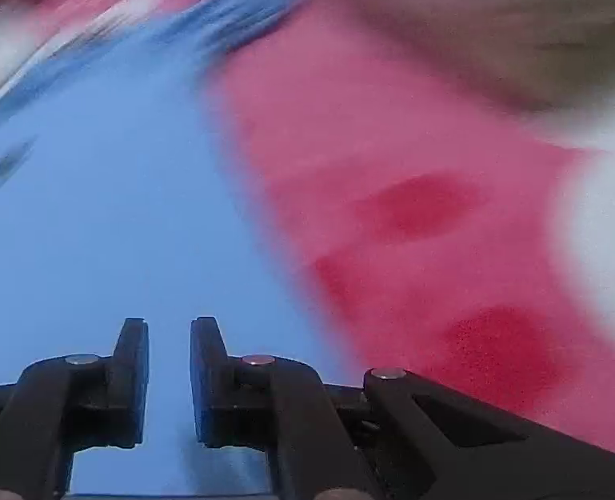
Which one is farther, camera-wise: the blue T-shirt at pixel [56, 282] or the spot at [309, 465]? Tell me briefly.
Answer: The blue T-shirt at pixel [56, 282] is further.
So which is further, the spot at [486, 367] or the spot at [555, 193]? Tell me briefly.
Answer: The spot at [555, 193], I'd say.
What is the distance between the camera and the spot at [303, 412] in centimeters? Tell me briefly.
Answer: Roughly 8.6 centimetres from the viewpoint.
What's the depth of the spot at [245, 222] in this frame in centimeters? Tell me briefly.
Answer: Roughly 28.7 centimetres.
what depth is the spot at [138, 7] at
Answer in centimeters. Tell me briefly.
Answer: That's 59.7 centimetres.
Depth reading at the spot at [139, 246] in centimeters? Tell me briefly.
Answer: Roughly 29.6 centimetres.
